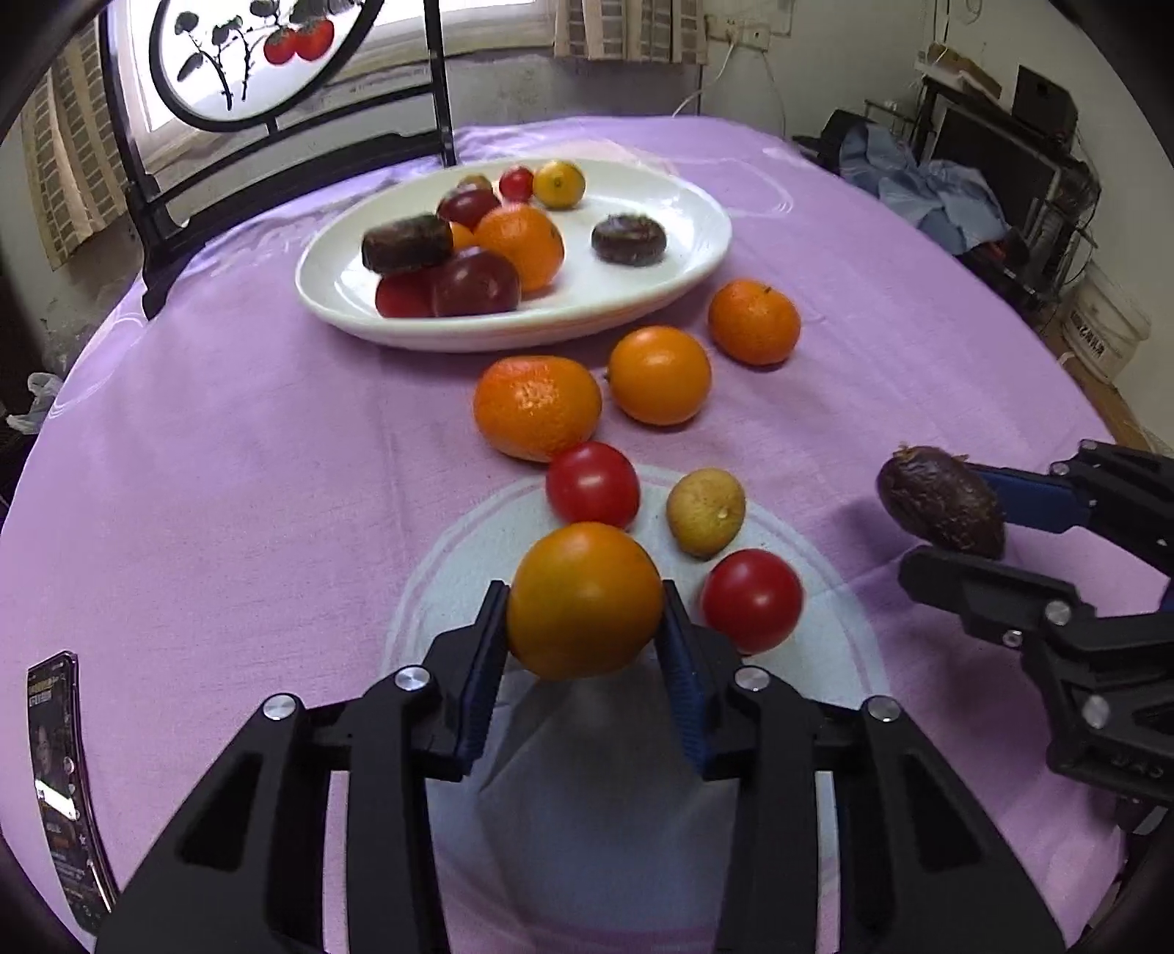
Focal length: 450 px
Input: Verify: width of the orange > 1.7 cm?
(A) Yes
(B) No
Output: A
